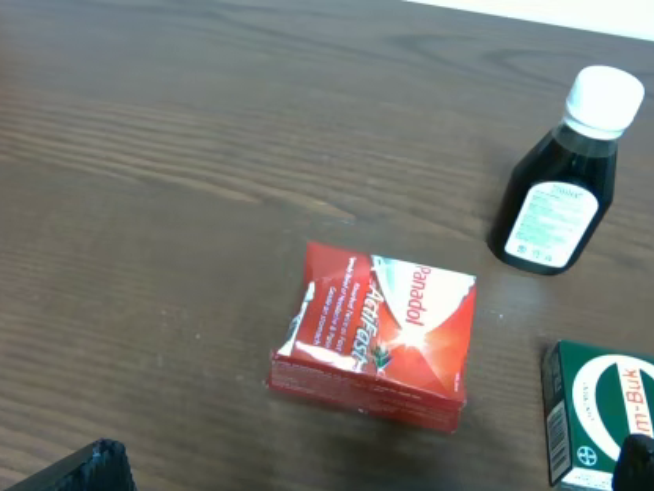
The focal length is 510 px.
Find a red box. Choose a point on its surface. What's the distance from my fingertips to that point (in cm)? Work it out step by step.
Where the fingertips would meet: at (355, 465), depth ~ 9.5 cm
Red box: at (381, 334), depth ~ 22.2 cm
Forward = object depth - fingertip depth = 22.2 - 9.5 = 12.7 cm
Right of the fingertips ~ 1.0 cm
Down from the fingertips ~ -1.2 cm
Straight-line distance = sqrt(forward**2 + right**2 + down**2) = sqrt(12.7**2 + 1.0**2 + (-1.2)**2) = 12.8 cm
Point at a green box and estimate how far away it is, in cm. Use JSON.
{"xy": [628, 417], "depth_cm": 21.4}
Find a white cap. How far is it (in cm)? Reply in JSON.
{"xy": [604, 103], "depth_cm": 22.6}
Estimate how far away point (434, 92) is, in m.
0.422
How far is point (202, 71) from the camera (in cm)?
41.1
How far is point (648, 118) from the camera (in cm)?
42.8
